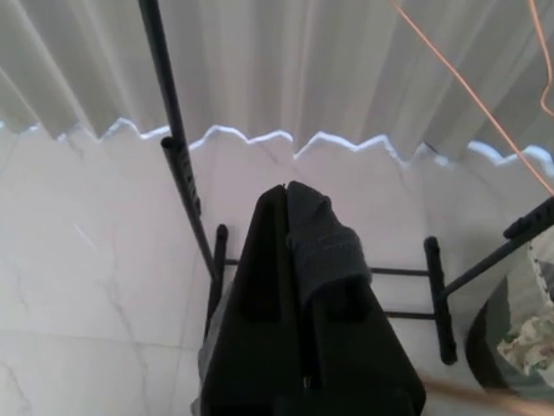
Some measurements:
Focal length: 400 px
- Judging by depth only, is pixel (230, 169) nearer to the viewer than pixel (129, 369)? (Y/N)
- N
- what depth is pixel (69, 106) at
Reply in plain English.
- From the viewpoint of this photo, pixel (69, 106) is 1403 mm away.
- Depth of pixel (38, 23) from the viewer? Reply in plain English.
- The scene depth at pixel (38, 23) is 1061 mm.
- distance camera pixel (188, 28)
Reply in plain English.
- The depth of pixel (188, 28) is 1117 mm.
- Can you measure pixel (69, 106) to pixel (188, 28)? Reply in plain English.
- The segment joining pixel (69, 106) and pixel (188, 28) has a length of 600 mm.
- Depth to pixel (111, 329), please. Reply in plain English.
- The depth of pixel (111, 329) is 1176 mm.
